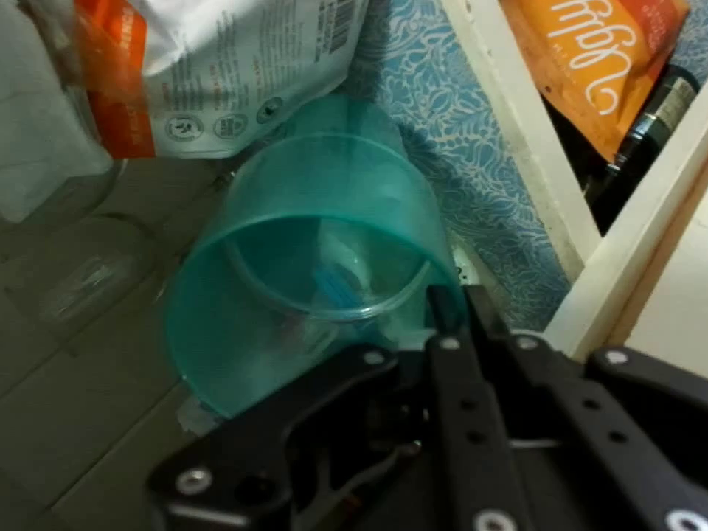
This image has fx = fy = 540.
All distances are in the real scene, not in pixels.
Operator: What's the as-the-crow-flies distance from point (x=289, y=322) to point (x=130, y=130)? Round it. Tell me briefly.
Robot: The distance of point (x=289, y=322) from point (x=130, y=130) is about 10 centimetres.
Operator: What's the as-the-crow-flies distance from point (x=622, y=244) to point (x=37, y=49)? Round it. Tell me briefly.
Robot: The distance of point (x=622, y=244) from point (x=37, y=49) is about 26 centimetres.
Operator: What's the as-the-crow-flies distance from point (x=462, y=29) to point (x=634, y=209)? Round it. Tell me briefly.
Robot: The distance of point (x=462, y=29) from point (x=634, y=209) is about 14 centimetres.
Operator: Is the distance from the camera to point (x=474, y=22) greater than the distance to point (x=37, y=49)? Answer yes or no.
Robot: yes
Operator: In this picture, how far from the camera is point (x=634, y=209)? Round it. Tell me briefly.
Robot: In camera coordinates, point (x=634, y=209) has a depth of 29 centimetres.
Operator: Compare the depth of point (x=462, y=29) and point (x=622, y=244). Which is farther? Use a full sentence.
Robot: Of point (x=462, y=29) and point (x=622, y=244), the one farther from the camera is point (x=622, y=244).
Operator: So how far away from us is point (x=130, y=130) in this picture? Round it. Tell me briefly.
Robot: In camera coordinates, point (x=130, y=130) has a depth of 21 centimetres.
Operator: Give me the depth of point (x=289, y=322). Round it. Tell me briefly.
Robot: From the lens, point (x=289, y=322) is about 21 centimetres away.
